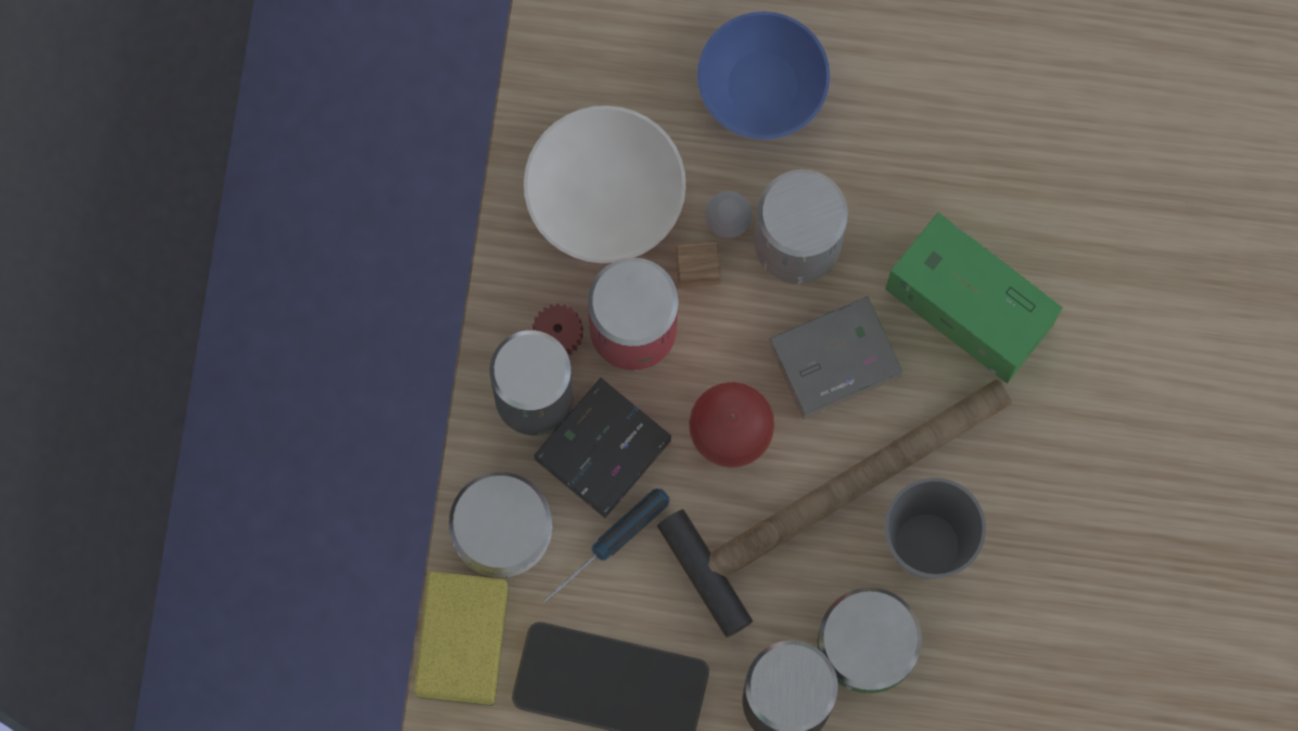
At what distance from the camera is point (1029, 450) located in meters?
3.18

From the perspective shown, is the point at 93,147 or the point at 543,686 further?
the point at 93,147

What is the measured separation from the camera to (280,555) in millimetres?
4119

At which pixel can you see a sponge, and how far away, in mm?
(461, 638), 3109 mm

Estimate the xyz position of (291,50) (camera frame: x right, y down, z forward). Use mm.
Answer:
(-400, -352, 4233)

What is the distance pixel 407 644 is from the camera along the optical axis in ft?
13.45

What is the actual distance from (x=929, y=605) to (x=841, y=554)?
85 millimetres

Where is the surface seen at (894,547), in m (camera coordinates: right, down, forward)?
(0.202, 0.150, 3.115)

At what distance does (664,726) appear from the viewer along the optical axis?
10.259ft

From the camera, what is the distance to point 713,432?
312.2 centimetres

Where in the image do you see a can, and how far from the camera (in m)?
(500,524), 3.133 m

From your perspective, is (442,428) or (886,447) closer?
(886,447)

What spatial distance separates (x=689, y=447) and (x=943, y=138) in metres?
0.35

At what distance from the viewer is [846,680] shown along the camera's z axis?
311.0cm

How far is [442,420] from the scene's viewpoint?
13.612 ft

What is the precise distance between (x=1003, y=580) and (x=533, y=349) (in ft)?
1.45

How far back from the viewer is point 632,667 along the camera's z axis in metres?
3.14

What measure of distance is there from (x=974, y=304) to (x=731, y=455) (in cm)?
23.7

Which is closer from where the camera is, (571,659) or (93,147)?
(571,659)
